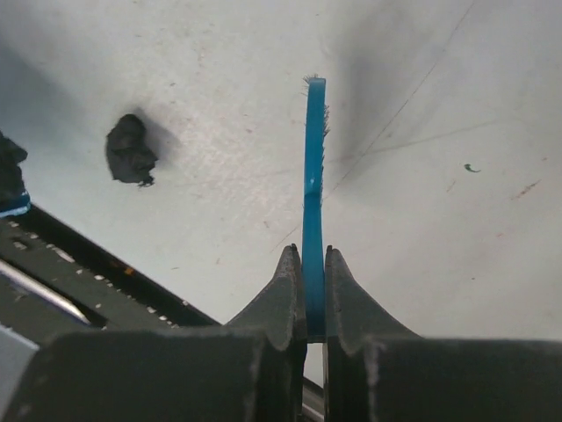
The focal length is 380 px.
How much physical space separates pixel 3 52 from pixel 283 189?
21.4 cm

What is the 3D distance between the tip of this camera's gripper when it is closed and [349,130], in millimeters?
141

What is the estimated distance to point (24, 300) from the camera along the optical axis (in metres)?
0.376

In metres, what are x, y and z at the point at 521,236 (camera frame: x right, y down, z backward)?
(0.188, 0.020, -0.278)

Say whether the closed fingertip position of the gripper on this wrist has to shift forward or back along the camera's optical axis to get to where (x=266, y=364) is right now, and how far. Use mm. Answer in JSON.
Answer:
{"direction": "back", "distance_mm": 109}

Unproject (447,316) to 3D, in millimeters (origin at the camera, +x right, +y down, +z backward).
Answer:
(147, 93, -321)

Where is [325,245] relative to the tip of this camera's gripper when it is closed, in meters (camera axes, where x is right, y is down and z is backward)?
(0.022, 0.011, -0.158)

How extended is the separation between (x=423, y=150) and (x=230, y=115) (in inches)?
5.51

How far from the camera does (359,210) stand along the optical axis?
0.951 feet

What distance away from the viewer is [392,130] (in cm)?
25.9

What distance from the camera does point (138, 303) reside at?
0.363 meters

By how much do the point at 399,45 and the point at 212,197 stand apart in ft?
0.575

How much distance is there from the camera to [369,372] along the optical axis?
34 millimetres

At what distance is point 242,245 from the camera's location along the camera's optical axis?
1.050ft

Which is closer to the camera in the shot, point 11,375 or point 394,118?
point 394,118

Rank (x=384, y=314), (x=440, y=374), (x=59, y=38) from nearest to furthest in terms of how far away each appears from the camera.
(x=440, y=374), (x=384, y=314), (x=59, y=38)

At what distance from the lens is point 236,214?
12.13 inches

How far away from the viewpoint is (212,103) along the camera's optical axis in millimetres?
272

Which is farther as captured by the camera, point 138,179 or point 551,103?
point 138,179

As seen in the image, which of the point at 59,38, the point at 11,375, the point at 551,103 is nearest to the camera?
the point at 551,103

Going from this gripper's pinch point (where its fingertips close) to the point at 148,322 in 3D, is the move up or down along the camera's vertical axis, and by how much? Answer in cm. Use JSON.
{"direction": "down", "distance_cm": 8.8}

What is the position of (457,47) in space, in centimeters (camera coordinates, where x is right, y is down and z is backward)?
(11.3, -10.4, -23.0)

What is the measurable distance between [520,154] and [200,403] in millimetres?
287

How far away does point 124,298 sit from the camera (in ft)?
1.187

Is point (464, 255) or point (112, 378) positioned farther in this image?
point (464, 255)

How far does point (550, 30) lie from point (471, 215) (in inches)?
5.21

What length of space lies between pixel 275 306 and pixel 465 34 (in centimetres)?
22.5
